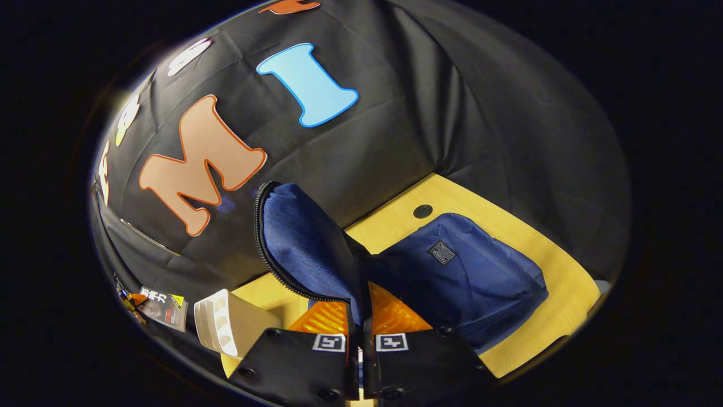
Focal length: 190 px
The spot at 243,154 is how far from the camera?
33.8 cm
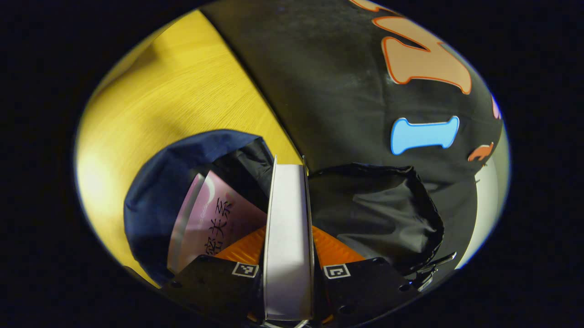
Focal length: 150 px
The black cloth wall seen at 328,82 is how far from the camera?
24.2 cm
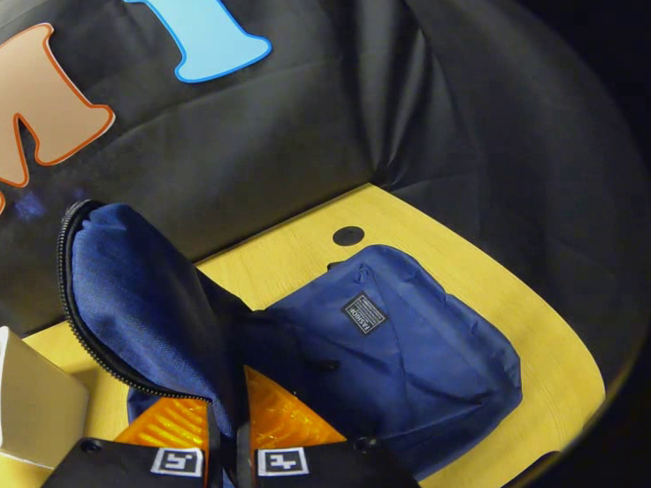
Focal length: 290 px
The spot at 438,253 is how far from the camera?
37.8 cm
